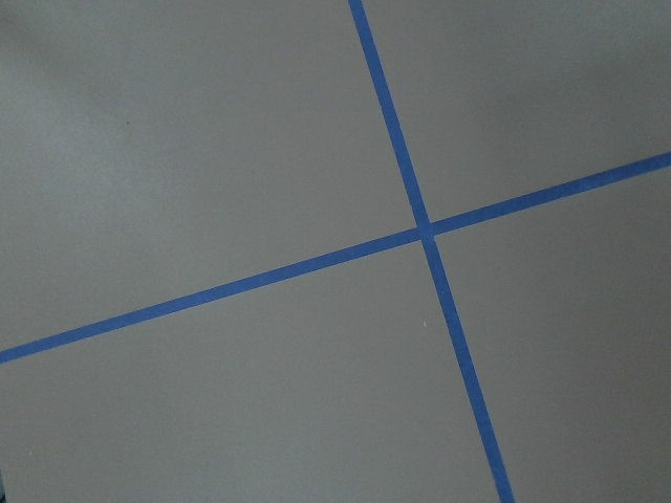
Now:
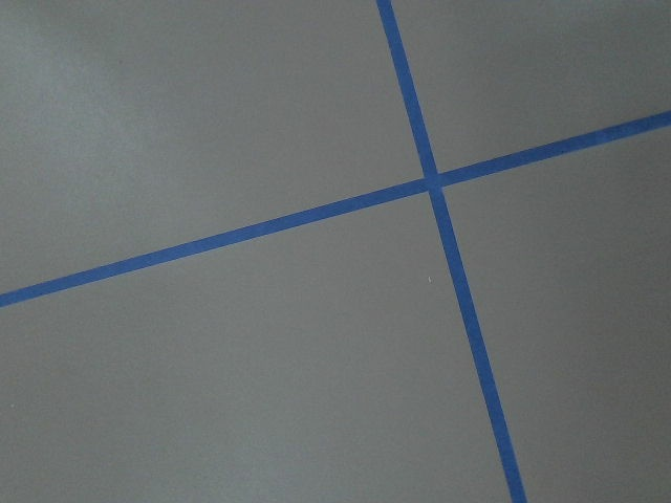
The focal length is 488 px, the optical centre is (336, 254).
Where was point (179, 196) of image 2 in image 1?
[185, 249]
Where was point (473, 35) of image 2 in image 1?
[459, 90]
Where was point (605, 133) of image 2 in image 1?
[588, 181]
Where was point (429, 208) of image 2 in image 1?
[422, 256]
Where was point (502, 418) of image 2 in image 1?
[499, 458]
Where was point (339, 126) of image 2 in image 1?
[334, 179]
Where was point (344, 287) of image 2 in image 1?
[343, 333]
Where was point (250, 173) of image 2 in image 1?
[251, 226]
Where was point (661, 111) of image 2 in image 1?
[641, 158]
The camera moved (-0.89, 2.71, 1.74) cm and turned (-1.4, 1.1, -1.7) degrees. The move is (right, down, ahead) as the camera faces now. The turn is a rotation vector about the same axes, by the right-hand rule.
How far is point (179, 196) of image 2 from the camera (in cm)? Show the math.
In image 1: (185, 249)
Lens distortion: small
Corrected for the turn = (185, 249) rotated by (1.4, -1.1, 1.7) degrees = (175, 232)
Disparity in y = 232 - 196 = 36 px
Pixels from centre = 232 - 254 = -22 px
Depth = (focal length * move down - pixels from centre * move ahead) / disparity = (488 * 2.71 - (-22) * 1.74) / 36 = (1322.48 - (-38.28)) / 36 = 1360.76 / 36 = 37.8 cm
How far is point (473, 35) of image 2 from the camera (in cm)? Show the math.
In image 1: (459, 90)
Lens distortion: small
Corrected for the turn = (459, 90) rotated by (1.4, -1.1, 1.7) degrees = (455, 81)
Disparity in y = 81 - 35 = 46 px
Pixels from centre = 81 - 254 = -173 px
Depth = (focal length * move down - pixels from centre * move ahead) / disparity = (488 * 2.71 - (-173) * 1.74) / 46 = (1322.48 - (-301.02)) / 46 = 1623.5 / 46 = 35.3 cm
